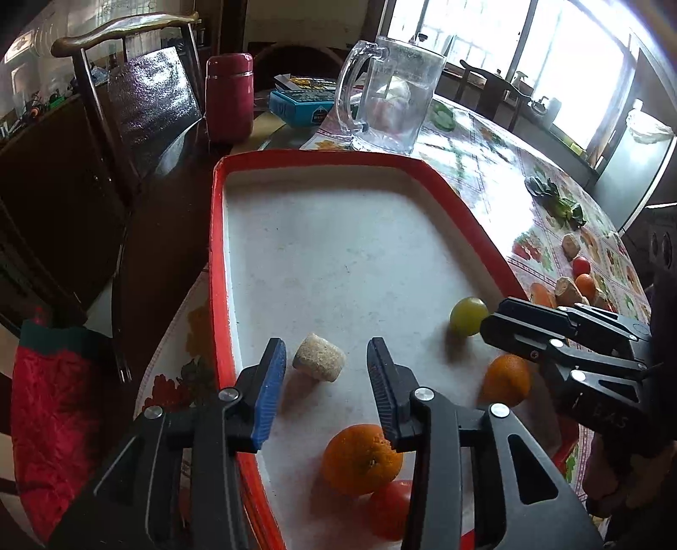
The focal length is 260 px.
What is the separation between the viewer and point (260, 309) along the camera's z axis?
0.150 m

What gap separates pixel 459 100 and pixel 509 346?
5.110 ft

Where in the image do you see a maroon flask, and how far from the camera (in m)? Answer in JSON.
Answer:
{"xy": [229, 98], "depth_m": 0.270}

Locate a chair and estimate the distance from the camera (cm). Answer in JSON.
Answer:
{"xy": [139, 94], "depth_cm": 31.3}

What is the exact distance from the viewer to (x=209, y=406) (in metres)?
0.070

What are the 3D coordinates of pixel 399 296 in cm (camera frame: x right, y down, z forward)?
(5.0, 1.3, 17.2)

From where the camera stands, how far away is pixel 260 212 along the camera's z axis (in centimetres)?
19.5

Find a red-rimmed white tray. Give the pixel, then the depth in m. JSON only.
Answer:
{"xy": [218, 236], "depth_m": 0.149}

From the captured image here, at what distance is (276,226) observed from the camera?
0.622ft

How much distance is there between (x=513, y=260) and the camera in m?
0.224

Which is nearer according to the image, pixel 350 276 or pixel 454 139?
pixel 350 276

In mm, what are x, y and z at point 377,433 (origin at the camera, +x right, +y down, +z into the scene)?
(22, 67, 95)

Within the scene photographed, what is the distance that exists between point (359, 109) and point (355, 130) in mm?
31

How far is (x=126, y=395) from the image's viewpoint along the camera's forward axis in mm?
126

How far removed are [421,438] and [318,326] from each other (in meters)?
0.095

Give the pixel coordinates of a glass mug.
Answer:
(394, 94)

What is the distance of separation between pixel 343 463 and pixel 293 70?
1.809m

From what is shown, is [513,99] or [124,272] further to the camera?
[513,99]

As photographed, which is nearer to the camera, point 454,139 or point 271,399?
point 271,399

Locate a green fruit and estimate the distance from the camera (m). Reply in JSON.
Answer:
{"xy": [469, 315], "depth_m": 0.147}

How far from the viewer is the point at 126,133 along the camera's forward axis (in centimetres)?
34.7

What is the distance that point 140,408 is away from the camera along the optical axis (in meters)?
0.111

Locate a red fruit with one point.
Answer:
(392, 509)
